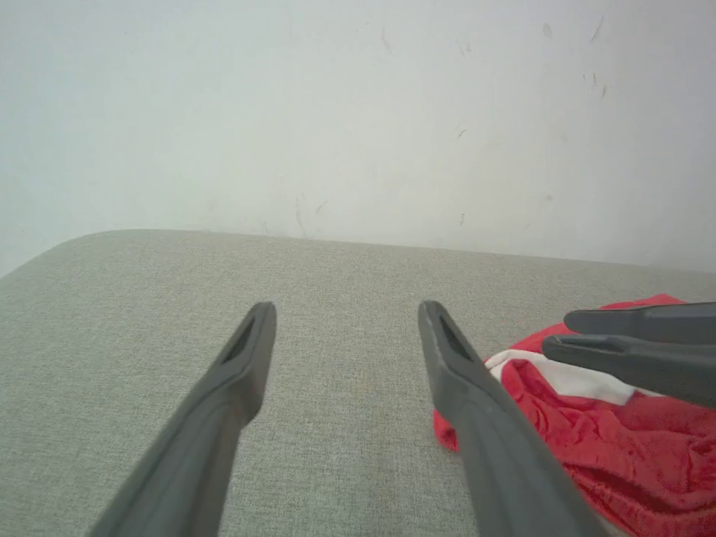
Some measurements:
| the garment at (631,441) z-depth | 188 millimetres |
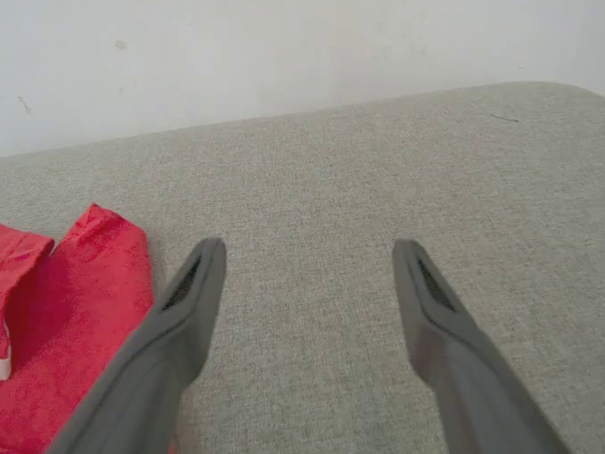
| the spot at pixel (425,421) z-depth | 153 millimetres |
